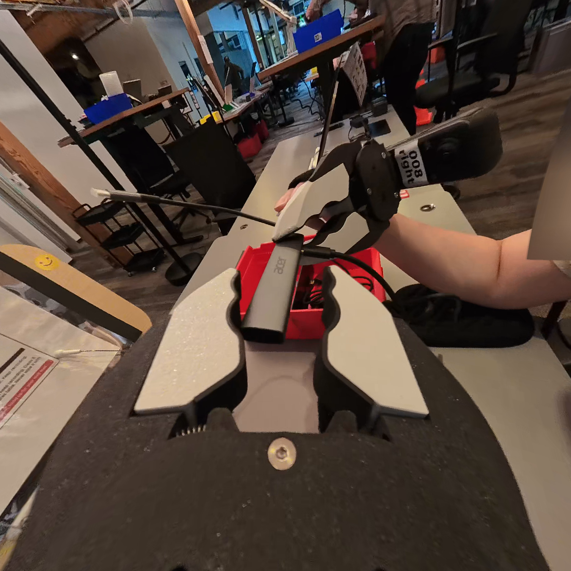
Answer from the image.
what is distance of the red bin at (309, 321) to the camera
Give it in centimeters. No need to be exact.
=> Close to 40 cm.
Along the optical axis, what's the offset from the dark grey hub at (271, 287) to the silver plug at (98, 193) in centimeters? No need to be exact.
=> 9 cm more distance.
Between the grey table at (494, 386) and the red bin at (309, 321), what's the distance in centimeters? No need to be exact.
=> 26 cm or so.
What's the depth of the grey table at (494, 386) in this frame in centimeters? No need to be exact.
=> About 32 cm.
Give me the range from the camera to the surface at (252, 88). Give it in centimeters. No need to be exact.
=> Depth: 472 cm.
